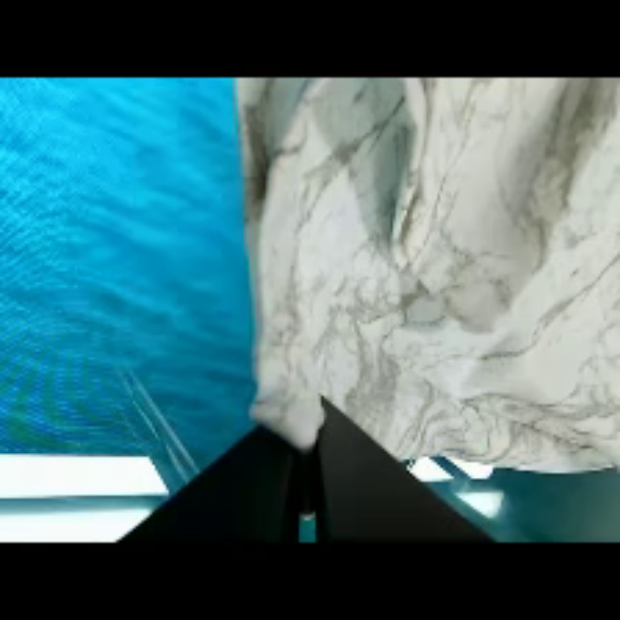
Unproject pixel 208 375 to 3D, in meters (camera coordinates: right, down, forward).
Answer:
(-0.033, 0.022, 0.272)

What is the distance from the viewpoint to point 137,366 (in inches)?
9.98

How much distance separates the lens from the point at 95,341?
0.241 metres

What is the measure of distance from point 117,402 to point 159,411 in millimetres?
18

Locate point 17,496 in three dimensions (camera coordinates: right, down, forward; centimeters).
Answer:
(-10.3, 6.7, 25.1)

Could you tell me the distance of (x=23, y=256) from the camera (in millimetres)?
216

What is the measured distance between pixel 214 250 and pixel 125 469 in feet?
0.319

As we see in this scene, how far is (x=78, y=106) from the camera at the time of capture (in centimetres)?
20.4

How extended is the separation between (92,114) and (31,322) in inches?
2.86

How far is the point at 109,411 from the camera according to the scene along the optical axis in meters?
0.255

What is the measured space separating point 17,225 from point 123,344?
0.191 ft

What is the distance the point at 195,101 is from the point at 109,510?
167mm

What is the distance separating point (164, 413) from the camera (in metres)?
0.269

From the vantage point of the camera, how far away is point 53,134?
0.671ft

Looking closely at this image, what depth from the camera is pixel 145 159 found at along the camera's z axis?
22.1cm

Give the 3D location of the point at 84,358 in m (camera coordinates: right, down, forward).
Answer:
(-0.074, 0.014, 0.241)

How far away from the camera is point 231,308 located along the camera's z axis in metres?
0.264
